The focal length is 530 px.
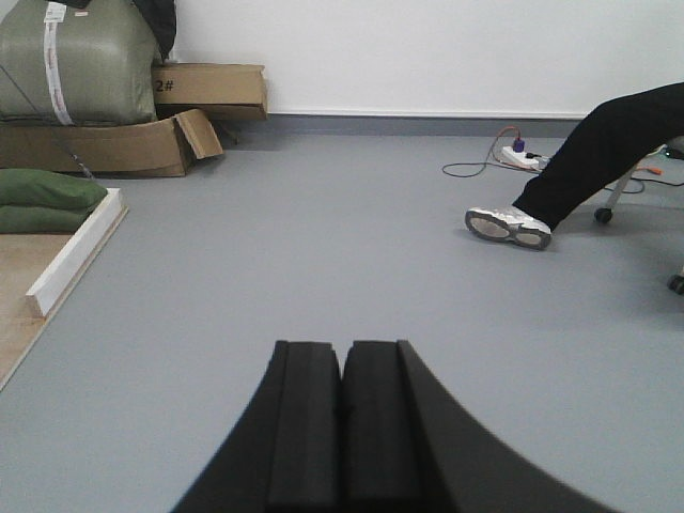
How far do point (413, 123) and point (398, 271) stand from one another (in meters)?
1.279

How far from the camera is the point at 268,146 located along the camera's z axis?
2.653m

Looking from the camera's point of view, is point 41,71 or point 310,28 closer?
point 41,71

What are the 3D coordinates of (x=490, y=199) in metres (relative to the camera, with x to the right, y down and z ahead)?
(0.614, -0.164, 2.192)

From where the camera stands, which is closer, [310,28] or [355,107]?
[310,28]

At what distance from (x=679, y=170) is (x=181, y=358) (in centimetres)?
236.2

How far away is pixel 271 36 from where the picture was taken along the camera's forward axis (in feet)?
8.349

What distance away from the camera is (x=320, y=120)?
2.764 meters

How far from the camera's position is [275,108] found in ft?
9.014

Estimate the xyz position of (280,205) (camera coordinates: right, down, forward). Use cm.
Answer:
(-24.2, -13.3, 211.0)

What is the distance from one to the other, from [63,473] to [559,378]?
115.0 centimetres

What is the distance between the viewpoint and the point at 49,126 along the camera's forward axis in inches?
84.49

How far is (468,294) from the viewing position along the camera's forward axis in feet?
5.360

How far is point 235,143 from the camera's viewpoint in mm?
2674

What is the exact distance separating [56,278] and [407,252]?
1094 millimetres

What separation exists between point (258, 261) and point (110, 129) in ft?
2.988

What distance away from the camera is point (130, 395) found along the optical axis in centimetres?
126.7

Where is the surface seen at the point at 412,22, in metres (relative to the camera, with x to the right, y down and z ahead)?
(0.332, -1.016, 2.500)

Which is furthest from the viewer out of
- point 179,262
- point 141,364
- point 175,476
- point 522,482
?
point 179,262

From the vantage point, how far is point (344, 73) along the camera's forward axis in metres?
2.638

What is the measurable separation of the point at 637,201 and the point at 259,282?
1.600 m

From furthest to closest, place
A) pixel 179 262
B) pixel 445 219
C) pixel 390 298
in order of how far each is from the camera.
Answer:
pixel 445 219 > pixel 179 262 > pixel 390 298

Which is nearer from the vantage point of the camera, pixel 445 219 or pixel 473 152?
pixel 445 219
